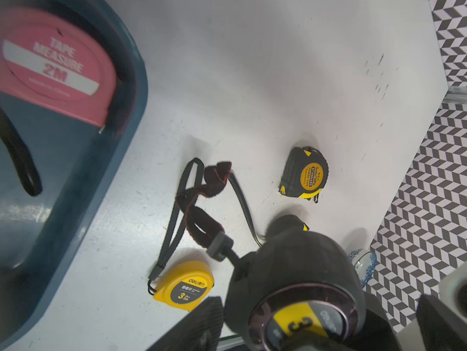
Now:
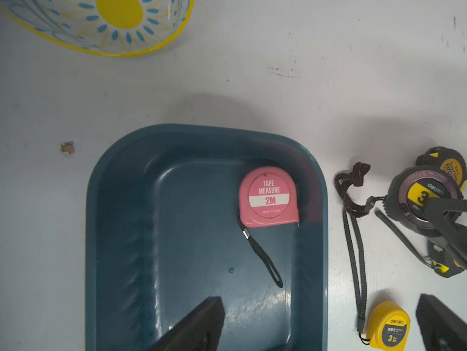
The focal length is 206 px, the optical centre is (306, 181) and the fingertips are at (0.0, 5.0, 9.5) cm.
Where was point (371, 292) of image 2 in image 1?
[185, 247]
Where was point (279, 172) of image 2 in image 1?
[93, 47]
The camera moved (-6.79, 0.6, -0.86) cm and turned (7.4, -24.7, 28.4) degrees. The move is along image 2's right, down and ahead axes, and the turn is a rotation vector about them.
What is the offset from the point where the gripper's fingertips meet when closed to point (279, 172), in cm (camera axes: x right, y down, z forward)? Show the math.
In image 1: (93, 47)
Lens distortion: small
Corrected for the turn = (93, 47) rotated by (-7.4, 24.7, -28.4) degrees = (209, 174)
Parallax in x = 209 - 279 = -70 px
Pixels from centre = 209 - 306 = -97 px
Depth = (focal length * move right - pixels from centre * move ahead) / parallax = (206 * (-6.79) - (-97) * (-0.86)) / (-70) = (-1398.74 - 83.42) / (-70) = -1482.16 / (-70) = 21.2 cm
Right of the camera = (x - centre x) * depth / focal length = (279 - 306) * 21.2 / 206 = -2.8 cm
Down from the camera = (y - centre y) * depth / focal length = (172 - 181) * 21.2 / 206 = -0.9 cm
Offset = (right, down, depth) - fingertips = (-2.8, -0.9, 21.2) - (0.0, 5.0, 9.5) = (-2.8, -5.9, 11.7) cm
Between the fingers? no
